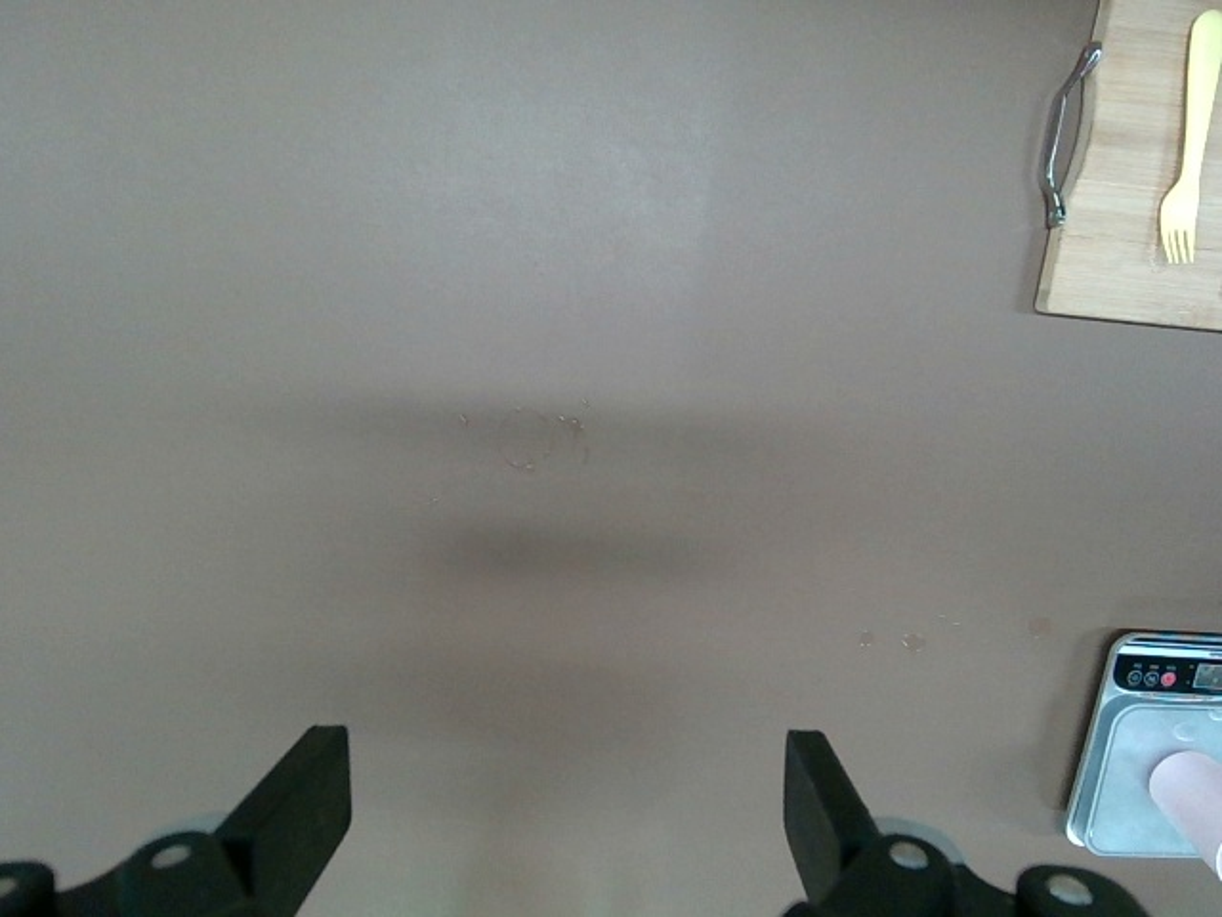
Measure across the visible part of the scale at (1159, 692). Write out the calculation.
True size ~ 19.6 cm
Edges: (1125, 855), (1182, 635)
Size in the image = sqrt((1182 - 1125)**2 + (855 - 635)**2) = 227 px
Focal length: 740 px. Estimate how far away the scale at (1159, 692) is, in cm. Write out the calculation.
Depth = focal length * true size / size in the image = 740 * 19.6 / 227 = 63.9 cm
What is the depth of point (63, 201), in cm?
48.8
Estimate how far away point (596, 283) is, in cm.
52.1
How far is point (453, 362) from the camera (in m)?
0.53
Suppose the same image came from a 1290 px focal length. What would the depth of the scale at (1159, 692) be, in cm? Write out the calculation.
Depth = focal length * true size / size in the image = 1290 * 19.6 / 227 = 111.4 cm
